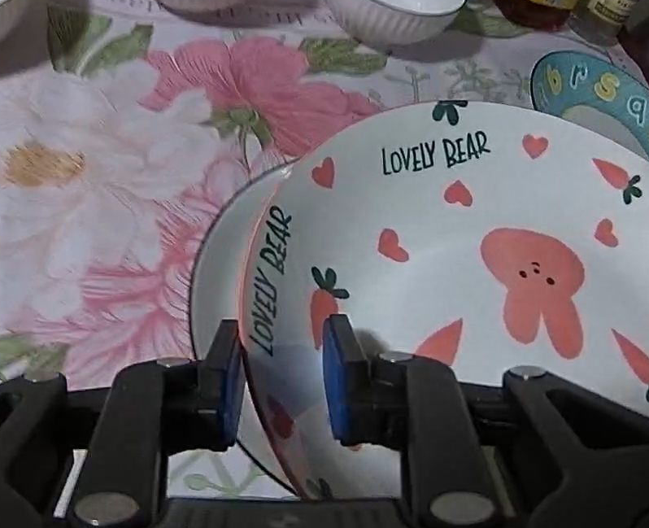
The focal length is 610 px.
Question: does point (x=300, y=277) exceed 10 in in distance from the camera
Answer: Nope

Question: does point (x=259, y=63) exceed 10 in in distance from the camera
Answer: Yep

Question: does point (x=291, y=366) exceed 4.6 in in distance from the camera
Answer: Yep

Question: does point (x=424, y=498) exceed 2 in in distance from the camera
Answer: Yep

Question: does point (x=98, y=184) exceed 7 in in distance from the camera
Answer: Yep

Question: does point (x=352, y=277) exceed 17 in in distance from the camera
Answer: Nope

